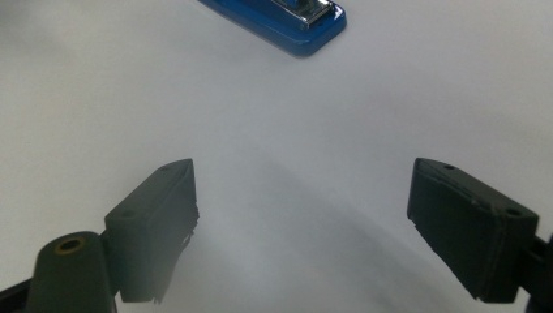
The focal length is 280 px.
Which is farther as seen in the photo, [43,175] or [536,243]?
[43,175]

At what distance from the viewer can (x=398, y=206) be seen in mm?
134

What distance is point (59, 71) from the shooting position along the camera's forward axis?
20.8cm

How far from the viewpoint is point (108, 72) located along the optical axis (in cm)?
20.1

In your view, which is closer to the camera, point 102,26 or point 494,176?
point 494,176

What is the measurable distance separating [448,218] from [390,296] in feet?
0.188

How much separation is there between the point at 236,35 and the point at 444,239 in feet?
0.602

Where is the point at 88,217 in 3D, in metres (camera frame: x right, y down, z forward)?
(-0.100, 0.032, 0.149)

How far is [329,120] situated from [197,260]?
0.329 feet

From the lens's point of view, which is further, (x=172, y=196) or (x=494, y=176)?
(x=494, y=176)

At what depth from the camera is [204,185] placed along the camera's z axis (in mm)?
151

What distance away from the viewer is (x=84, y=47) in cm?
21.8

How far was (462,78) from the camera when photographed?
165 millimetres

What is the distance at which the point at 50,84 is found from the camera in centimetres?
20.2

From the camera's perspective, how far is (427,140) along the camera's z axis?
0.149 metres

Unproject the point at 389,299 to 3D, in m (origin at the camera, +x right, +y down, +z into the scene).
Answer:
(0.047, 0.059, 0.116)

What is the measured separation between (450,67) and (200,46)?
0.166m

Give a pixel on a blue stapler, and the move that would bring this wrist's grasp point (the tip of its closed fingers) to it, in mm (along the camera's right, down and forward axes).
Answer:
[287, 16], offset (-1, -98, 72)
